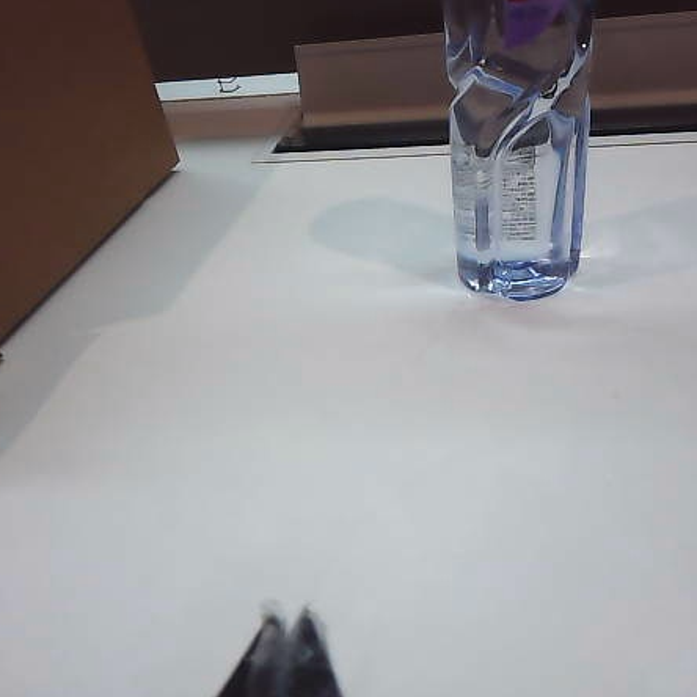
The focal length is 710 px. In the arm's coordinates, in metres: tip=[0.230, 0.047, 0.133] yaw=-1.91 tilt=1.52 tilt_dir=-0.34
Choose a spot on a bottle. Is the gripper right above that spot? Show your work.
Bottle: pixel (515, 145)
Where the gripper would land: below the image
Error right in the image ~ 0.069 m
Error up in the image ~ 0.249 m
Image right, in the arm's axes = (cos(yaw), sin(yaw)) = (cos(-1.91), sin(-1.91)) = (-0.333, -0.943)
Image up, in the arm's axes = (-sin(yaw), cos(yaw)) = (0.943, -0.333)
Move = error right * image right + error up * image up = 0.069 * (-0.333, -0.943) + 0.249 * (0.943, -0.333) = (0.212, -0.148) m
Target = tip + move = (0.230, 0.047) + (0.212, -0.148) = (0.442, -0.101) m
Length of the move = sqrt(0.212**2 + (-0.148)**2) = 0.259 m
Lined up (within 0.02 m)? 0.259 >= 0.02, so no
